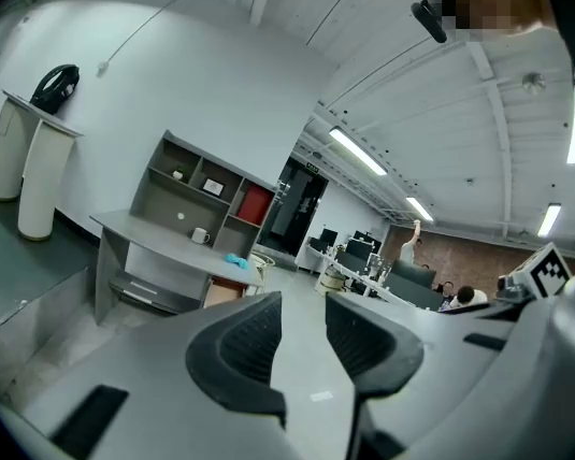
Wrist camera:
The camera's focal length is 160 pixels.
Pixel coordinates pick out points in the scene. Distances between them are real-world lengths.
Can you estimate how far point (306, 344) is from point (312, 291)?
The Euclidean distance from point (312, 291) to point (306, 344) measures 1.77 meters.
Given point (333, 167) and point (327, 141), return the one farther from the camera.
Comparing how far point (333, 167) and point (327, 141) are from the camera, the farther is point (333, 167).
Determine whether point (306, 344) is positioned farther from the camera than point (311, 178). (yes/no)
no
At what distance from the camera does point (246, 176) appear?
The distance from the camera to point (246, 176) comes out to 1.11 meters.
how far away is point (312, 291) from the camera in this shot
Point (312, 291) lies at roughly 3.32 meters from the camera.
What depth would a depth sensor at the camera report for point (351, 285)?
In camera coordinates, point (351, 285) has a depth of 3.82 meters.
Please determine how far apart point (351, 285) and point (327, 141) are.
The estimated distance from point (327, 141) to point (351, 285) is 3.44 meters.
